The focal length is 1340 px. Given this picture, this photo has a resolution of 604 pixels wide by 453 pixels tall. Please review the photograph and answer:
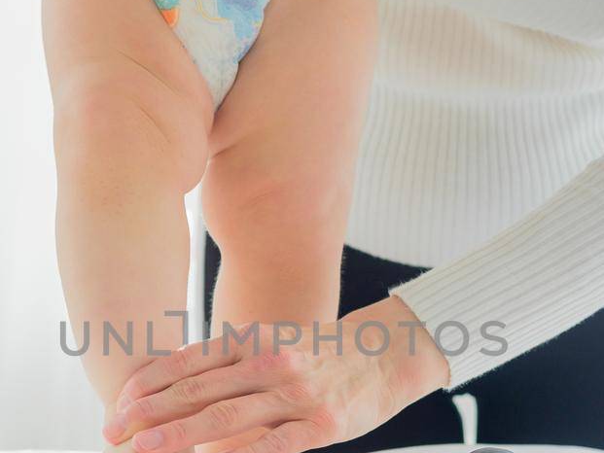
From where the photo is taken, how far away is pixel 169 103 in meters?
1.07

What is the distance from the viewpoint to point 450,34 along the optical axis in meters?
1.36

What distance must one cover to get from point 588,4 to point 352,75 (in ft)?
0.84

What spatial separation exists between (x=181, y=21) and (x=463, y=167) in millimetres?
447

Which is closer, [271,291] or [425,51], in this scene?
[271,291]

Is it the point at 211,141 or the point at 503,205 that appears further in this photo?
the point at 503,205

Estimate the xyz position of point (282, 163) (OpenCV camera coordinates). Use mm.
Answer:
(-16, -51, 1117)

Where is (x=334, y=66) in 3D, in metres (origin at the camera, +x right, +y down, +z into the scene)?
(0.03, -0.13, 1.13)

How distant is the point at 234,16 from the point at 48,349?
3.50 ft

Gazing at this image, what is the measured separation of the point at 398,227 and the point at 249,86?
41 centimetres

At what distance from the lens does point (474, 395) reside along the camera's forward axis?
4.92 feet

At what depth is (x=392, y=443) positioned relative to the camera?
152cm

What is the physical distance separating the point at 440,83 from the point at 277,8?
30 cm

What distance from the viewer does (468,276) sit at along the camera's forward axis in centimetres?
99

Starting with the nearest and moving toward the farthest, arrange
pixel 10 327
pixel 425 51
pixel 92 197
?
pixel 92 197 → pixel 425 51 → pixel 10 327

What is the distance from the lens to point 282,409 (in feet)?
2.98

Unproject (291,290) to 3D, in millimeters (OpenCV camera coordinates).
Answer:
(-9, 54, 1124)

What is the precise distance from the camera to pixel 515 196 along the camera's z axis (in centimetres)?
145

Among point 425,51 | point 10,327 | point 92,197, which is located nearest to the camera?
point 92,197

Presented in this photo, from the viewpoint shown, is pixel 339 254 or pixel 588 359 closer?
pixel 339 254

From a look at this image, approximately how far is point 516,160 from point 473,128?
0.06 meters

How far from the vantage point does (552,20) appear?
128 centimetres

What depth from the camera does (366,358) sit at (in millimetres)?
952
